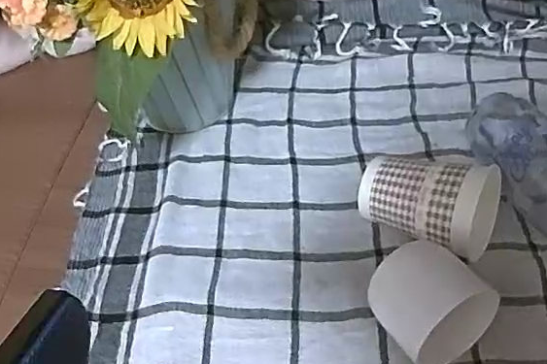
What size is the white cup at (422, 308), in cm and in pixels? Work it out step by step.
Physical span ≈ 6.4 cm
Edges: (393, 338), (465, 265)
Apparent span = √((465 - 393)² + (338 - 265)²) = 103 px
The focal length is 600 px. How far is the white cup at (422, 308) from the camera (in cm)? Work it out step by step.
Distance from the camera = focal length · physical span / apparent span = 600 · 6.4 / 103 = 37.3 cm
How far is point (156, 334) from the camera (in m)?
0.396
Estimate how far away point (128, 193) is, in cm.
50.5
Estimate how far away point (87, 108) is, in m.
0.615
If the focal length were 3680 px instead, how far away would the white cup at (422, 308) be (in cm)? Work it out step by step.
Distance from the camera = focal length · physical span / apparent span = 3680 · 6.4 / 103 = 228.7 cm
